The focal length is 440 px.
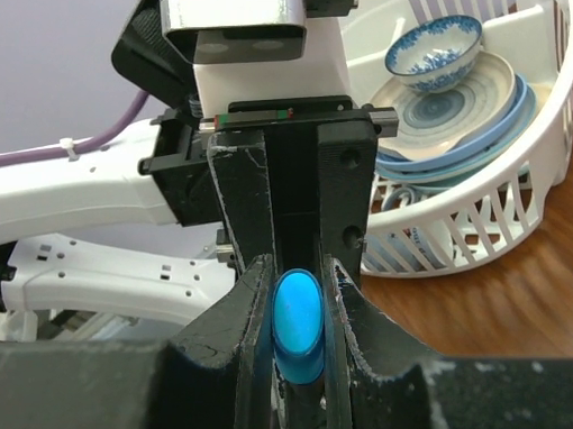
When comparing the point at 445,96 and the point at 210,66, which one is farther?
the point at 445,96

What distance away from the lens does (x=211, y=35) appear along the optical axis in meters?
0.127

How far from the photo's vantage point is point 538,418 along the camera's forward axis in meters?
0.030

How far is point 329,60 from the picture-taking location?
16.3cm

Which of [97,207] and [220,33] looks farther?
[97,207]

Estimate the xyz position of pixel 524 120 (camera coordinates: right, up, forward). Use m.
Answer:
(0.249, 0.098, 0.452)

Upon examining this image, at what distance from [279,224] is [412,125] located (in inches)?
15.42

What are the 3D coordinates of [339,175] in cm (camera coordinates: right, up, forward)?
(2.0, 1.5, 16.6)

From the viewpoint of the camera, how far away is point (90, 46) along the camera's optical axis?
0.559 m

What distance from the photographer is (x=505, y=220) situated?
400 millimetres

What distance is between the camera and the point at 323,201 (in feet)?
0.558

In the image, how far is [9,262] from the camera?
37.6 centimetres

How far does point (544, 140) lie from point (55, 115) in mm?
572

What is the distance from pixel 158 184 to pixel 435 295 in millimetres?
330

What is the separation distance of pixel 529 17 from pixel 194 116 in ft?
1.428

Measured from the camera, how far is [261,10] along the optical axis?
12.1 cm

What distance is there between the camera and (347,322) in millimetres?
89

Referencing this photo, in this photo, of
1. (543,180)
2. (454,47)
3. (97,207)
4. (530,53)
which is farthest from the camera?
(454,47)

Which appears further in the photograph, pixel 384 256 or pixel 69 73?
pixel 69 73

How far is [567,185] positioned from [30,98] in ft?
2.118

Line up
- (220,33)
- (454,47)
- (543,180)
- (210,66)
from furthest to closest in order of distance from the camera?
(454,47) > (543,180) > (210,66) > (220,33)

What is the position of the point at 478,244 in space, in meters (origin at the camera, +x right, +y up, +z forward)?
(0.206, -0.032, 0.466)

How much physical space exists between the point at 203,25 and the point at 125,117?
20.2cm
